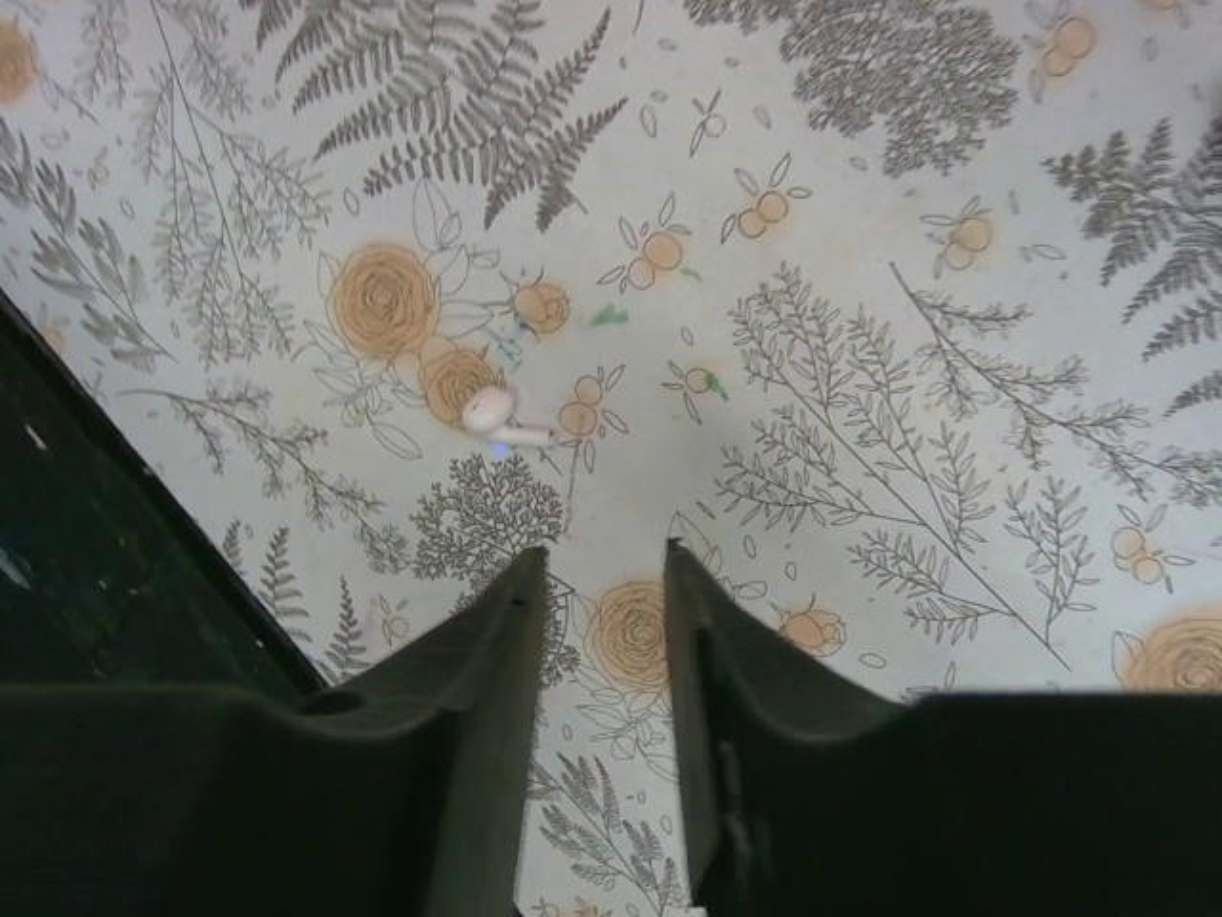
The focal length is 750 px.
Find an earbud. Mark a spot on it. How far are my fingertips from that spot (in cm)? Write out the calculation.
Where the fingertips would meet: pixel (604, 563), depth ≈ 14.9 cm
Earbud: pixel (489, 409), depth ≈ 25.8 cm
Ahead = object depth - fingertip depth = 25.8 - 14.9 = 10.9 cm
Right of the fingertips ≈ -4.0 cm
Down from the fingertips ≈ -3.9 cm
Total distance = sqrt(ahead^2 + right^2 + down^2) = sqrt(10.9^2 + (-4.0)^2 + (-3.9)^2) = 12.2 cm
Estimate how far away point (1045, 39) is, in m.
0.22
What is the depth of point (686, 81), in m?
0.23
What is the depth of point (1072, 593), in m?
0.23
